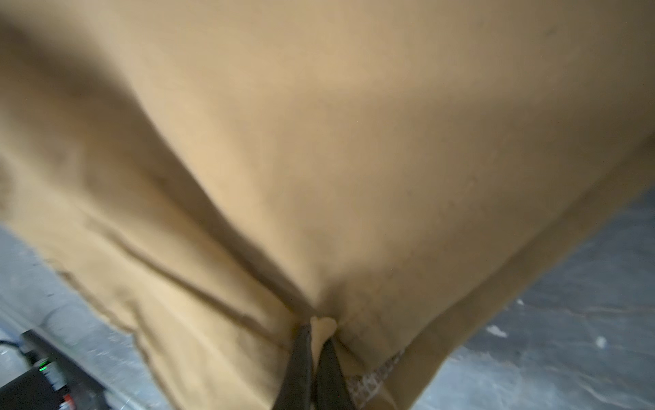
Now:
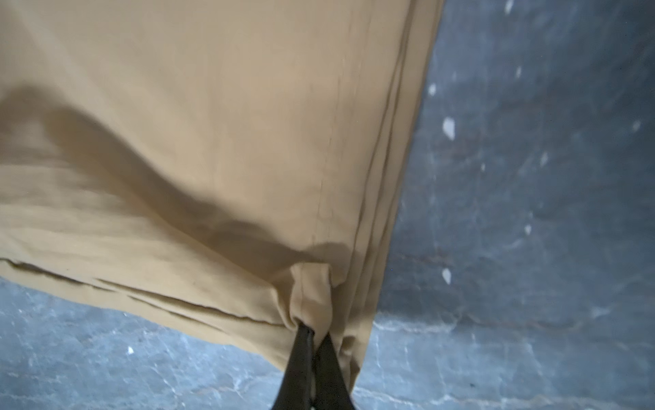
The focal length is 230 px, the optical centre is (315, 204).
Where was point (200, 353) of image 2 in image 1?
hidden
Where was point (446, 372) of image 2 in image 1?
out of view
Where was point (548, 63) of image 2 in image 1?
out of view
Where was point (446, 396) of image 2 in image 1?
out of view
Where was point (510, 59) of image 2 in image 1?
out of view
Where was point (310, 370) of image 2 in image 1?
on the gripper
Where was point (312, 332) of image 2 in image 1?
on the gripper
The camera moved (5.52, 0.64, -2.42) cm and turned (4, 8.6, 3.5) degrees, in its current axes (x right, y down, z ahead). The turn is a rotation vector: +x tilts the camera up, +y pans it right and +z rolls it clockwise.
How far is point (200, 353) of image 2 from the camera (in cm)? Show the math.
Match in image 1: hidden, so can't triangulate
Depth ≈ 14.5 cm
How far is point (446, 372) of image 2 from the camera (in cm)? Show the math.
Match in image 1: out of view, so can't triangulate
Depth ≈ 10.7 cm
